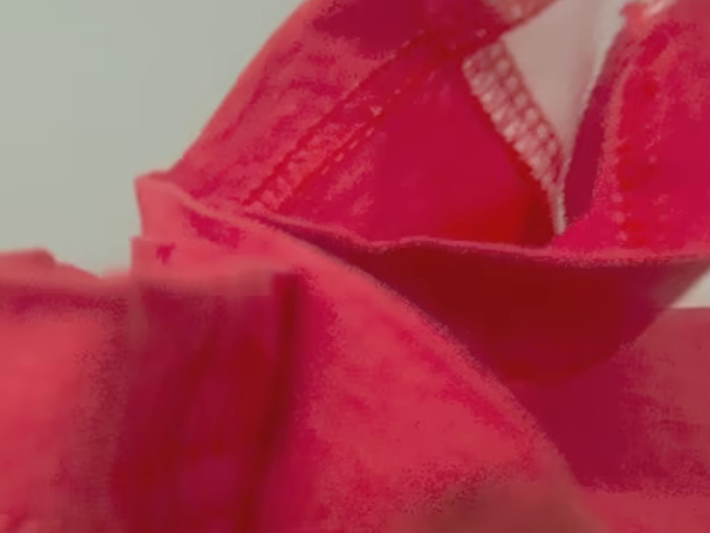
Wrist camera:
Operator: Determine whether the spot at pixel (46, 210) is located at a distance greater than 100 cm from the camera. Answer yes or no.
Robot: No.
